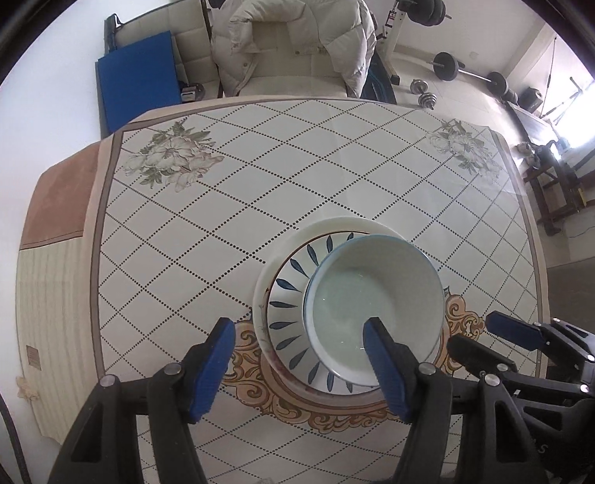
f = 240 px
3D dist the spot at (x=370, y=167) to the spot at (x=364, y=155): 2.4 cm
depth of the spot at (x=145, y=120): 35.2 cm
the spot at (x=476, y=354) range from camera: 9.7 cm
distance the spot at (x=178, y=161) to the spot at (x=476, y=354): 41.6 cm
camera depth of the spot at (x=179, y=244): 29.3 cm
